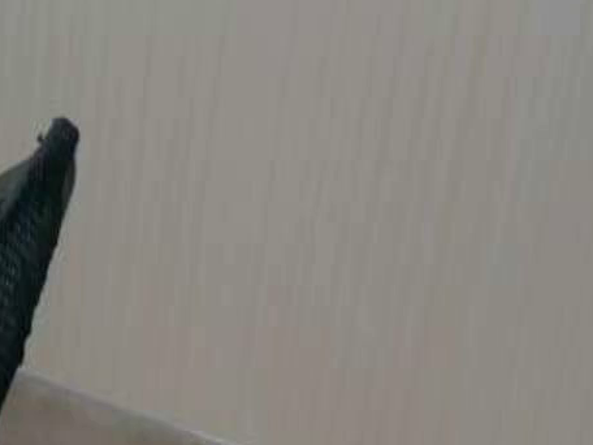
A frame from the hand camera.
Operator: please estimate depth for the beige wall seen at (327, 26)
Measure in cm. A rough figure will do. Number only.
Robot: 86
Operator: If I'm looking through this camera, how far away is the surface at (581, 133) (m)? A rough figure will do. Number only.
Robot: 0.85
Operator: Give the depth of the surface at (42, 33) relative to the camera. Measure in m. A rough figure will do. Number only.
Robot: 0.91
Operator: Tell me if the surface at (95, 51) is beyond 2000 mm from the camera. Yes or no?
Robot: no
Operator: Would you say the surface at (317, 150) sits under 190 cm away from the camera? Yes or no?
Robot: yes
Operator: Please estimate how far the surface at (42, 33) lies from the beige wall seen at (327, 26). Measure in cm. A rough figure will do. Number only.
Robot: 41
